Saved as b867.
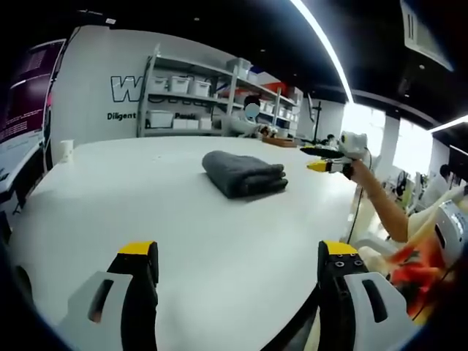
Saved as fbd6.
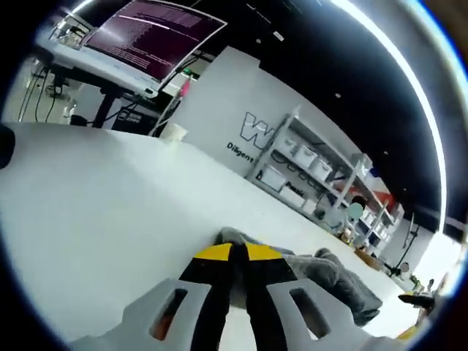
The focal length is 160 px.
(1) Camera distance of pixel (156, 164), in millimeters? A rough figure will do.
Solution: 322
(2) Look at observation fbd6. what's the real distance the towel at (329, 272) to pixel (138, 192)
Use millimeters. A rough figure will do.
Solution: 282
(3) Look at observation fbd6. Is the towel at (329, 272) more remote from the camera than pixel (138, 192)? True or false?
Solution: false
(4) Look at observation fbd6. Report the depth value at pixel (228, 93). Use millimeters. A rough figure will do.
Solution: 2474
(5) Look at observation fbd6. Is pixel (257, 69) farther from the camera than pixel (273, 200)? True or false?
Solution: true
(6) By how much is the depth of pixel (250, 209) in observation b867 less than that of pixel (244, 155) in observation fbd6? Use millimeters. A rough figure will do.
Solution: 2435
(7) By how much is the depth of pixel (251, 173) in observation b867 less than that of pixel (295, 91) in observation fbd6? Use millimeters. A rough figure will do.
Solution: 2240
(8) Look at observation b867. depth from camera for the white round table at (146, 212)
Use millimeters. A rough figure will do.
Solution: 231
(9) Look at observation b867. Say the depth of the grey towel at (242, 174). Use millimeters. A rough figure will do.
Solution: 324
